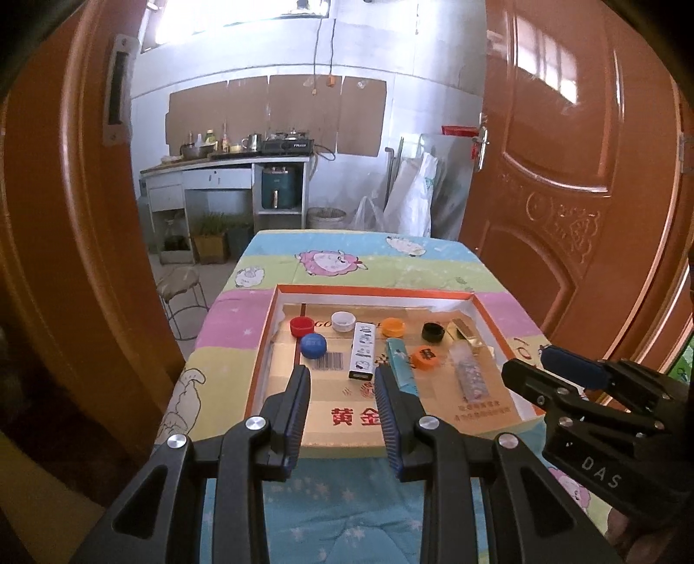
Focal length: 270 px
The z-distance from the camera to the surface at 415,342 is 13 in.
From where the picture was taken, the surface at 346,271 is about 19 in away.
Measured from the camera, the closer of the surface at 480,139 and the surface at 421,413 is the surface at 421,413.
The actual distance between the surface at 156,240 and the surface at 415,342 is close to 81 in.
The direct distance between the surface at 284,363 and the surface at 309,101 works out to 81 in.
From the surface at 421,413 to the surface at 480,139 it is 44 in.
